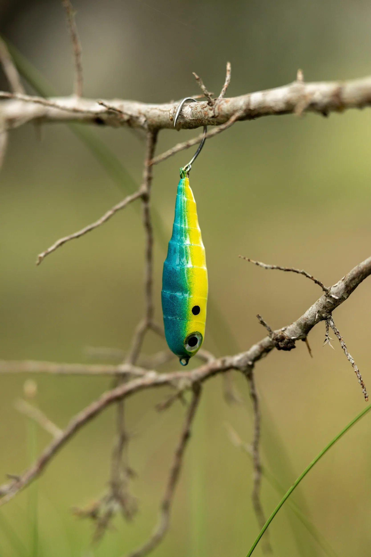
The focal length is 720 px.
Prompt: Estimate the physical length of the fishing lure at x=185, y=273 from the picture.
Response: 3.3 inches

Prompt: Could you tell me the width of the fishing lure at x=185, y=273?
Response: 0.5 inches

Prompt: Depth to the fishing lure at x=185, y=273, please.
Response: 9.0 inches

